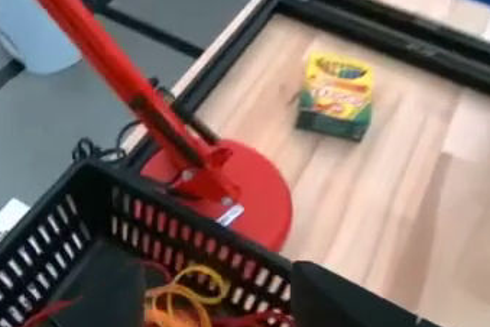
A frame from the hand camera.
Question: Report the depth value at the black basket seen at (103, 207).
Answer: About 247 mm from the camera.

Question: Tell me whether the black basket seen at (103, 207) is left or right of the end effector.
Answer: That's left.

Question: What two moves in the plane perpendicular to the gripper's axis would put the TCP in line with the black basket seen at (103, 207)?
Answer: The gripper should go 50 mm to the left and 31 mm down.

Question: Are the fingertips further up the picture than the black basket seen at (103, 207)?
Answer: No.

